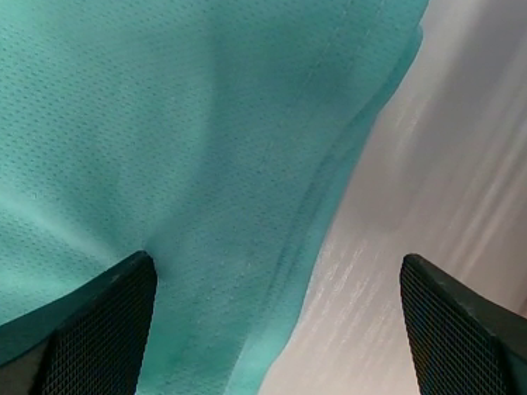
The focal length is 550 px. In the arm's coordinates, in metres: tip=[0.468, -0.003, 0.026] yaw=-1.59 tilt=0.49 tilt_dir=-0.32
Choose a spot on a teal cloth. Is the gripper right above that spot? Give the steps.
Teal cloth: at (100, 61)
Spot straight below the gripper: (273, 260)
Offset right in the picture: about -0.040 m
Offset up in the picture: about 0.054 m
Picture right, in the arm's axes = (cos(yaw), sin(yaw)) = (cos(-1.59), sin(-1.59)) = (-0.019, -1.000)
Picture up, in the arm's axes = (-sin(yaw), cos(yaw)) = (1.000, -0.019)
Move = offset right * picture right + offset up * picture up = -0.040 * (-0.019, -1.000) + 0.054 * (1.000, -0.019) = (0.055, 0.039) m
New position = tip + move = (0.468, -0.003) + (0.055, 0.039) = (0.523, 0.036) m
Distance to move = sqrt(0.055^2 + 0.039^2) = 0.067 m
Lined up (within 0.02 m)? 0.067 >= 0.02, so no
